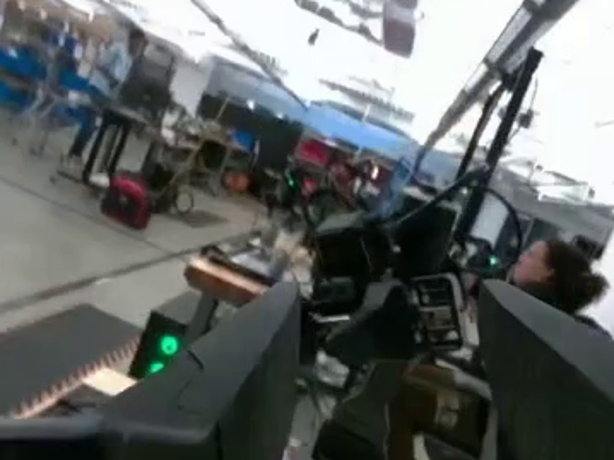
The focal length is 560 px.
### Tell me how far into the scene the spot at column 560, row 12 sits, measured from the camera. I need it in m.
2.54

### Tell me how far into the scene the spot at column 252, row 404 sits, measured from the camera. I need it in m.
0.07

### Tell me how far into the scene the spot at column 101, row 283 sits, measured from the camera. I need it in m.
3.65

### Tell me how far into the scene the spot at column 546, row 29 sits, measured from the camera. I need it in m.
2.75

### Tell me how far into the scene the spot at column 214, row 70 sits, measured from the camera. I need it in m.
5.65

